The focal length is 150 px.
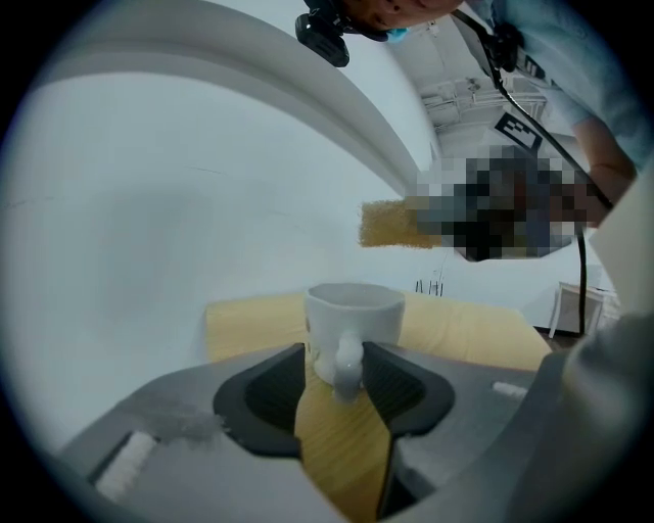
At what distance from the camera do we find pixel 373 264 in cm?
84.1

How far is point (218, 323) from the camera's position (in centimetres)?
23.2

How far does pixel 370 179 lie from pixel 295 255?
586 mm

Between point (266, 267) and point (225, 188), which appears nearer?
point (225, 188)

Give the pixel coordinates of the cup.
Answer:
[354, 317]

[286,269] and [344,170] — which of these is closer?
[286,269]

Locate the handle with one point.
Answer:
[349,359]

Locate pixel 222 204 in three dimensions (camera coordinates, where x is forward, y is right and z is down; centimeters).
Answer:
(31.3, -25.6, -14.0)

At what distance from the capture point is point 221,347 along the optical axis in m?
0.17

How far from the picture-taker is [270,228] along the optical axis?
41.3 cm

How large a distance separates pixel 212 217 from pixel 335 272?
18.40 inches

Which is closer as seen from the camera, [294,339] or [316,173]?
[294,339]

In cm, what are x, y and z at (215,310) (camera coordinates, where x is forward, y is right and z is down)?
(28.3, -24.8, 10.2)

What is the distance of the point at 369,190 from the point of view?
29.16 inches

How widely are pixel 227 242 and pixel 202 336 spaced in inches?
9.73

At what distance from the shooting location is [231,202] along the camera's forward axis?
32.8cm

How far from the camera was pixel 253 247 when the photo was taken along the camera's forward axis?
386mm

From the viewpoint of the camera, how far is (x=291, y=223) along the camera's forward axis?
0.46 metres

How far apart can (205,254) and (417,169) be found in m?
1.20
